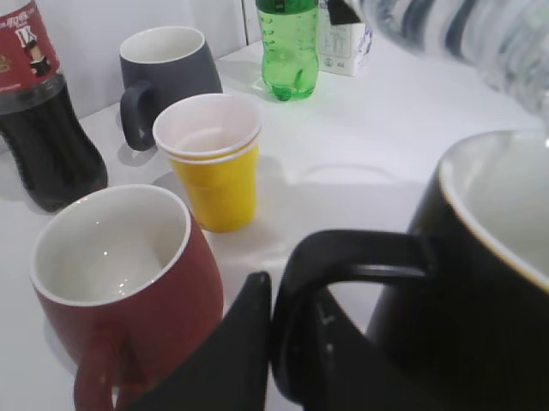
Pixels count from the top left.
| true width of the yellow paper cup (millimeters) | 57 |
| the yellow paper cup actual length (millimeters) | 100 |
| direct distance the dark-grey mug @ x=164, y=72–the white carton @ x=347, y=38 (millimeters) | 204 |
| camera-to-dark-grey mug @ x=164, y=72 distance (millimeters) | 350 |
